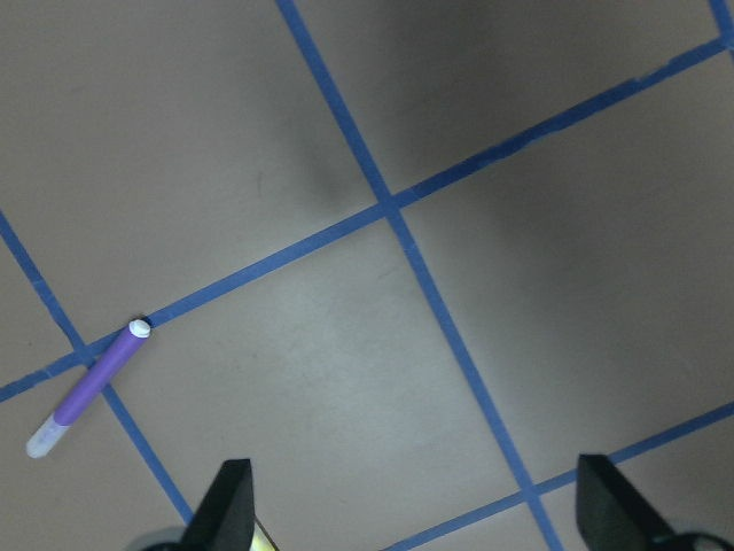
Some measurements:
**How far into the scene is pixel (579, 348), counting from the camera?
A. 1 inch B. 3 inches C. 7 inches D. 15 inches**
D.

**Where along the depth axis is pixel (233, 239), counting from the camera?
A. 14 inches B. 3 inches C. 5 inches D. 9 inches**
A.

**camera to pixel (264, 373) distance pls
A. 15 inches B. 10 inches C. 22 inches**
A.

